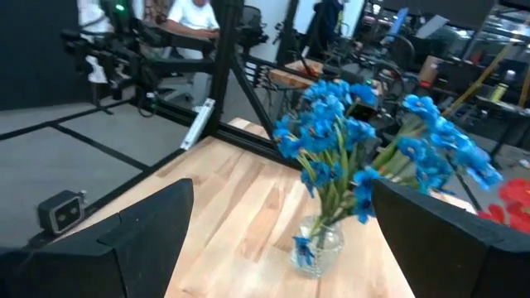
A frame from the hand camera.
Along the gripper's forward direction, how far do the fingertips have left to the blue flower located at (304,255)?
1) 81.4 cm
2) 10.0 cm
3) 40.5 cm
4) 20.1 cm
2
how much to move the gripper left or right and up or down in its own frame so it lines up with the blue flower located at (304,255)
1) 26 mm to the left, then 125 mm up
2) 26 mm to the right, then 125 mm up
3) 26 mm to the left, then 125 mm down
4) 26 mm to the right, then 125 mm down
4
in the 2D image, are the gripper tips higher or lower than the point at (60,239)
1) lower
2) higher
2
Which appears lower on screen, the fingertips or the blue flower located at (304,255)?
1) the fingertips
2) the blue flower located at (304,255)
2
